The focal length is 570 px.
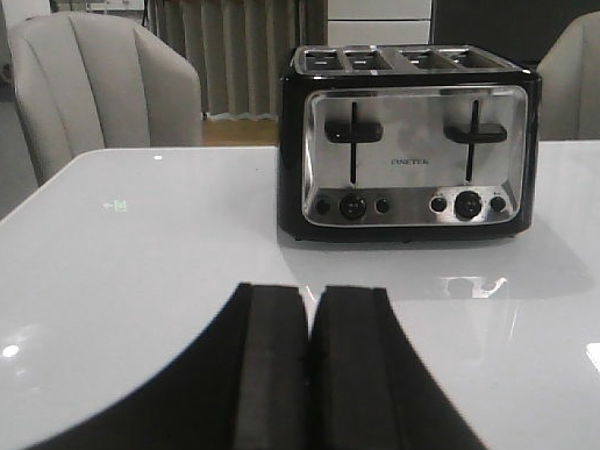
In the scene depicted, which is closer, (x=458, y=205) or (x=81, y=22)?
(x=458, y=205)

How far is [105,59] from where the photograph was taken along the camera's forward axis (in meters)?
1.483

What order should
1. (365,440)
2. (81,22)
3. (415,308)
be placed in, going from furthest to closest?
(81,22) > (415,308) > (365,440)

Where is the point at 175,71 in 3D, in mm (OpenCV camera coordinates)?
(-342, -420, 1553)

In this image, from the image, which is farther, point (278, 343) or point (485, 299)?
point (485, 299)

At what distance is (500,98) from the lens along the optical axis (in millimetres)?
529

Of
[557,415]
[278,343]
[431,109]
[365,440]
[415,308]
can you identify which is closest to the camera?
[365,440]

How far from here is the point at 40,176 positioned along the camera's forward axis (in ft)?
4.478

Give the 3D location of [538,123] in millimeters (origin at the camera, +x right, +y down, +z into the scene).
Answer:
(232, -98, 548)

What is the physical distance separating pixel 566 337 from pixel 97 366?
35.2 centimetres

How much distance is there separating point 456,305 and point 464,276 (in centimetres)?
5.4

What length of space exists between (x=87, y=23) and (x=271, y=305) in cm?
155.0

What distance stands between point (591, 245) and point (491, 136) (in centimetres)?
17.0

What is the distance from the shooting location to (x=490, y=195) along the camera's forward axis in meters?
0.567

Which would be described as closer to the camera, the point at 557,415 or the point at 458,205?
the point at 557,415

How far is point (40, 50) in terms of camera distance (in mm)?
1353

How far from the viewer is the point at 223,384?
8.3cm

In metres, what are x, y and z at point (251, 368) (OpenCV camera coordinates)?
(-0.007, 0.022, 0.089)

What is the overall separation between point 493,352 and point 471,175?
0.652 ft

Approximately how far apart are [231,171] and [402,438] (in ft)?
2.479

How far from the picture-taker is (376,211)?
569 millimetres

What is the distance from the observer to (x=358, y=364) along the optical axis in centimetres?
8.9

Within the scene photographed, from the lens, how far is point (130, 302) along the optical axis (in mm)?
501
